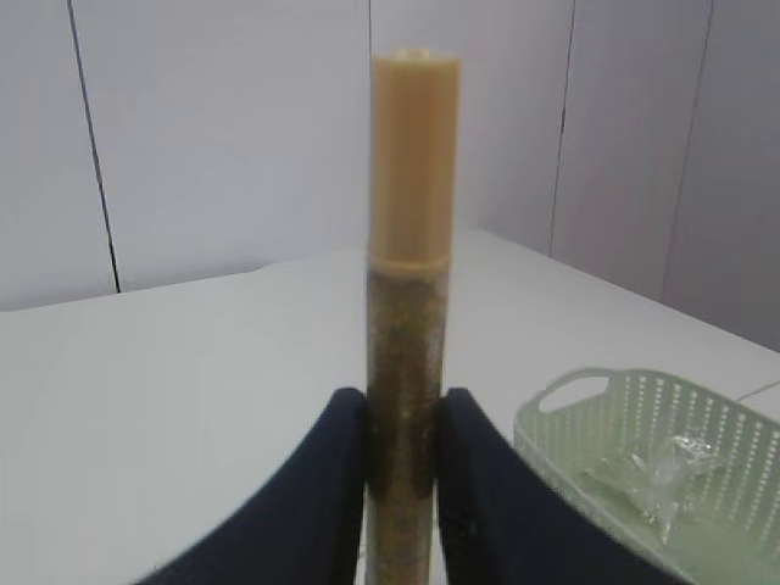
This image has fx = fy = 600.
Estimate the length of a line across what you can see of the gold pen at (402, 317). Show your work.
Real span ≈ 1.4 cm
Opposite edges: (367, 317), (446, 318)
Span in the image = √((446 - 367)² + (318 - 317)²) = 79 px
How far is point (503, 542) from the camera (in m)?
0.069
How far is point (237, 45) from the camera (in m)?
0.840
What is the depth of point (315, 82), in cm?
90.3
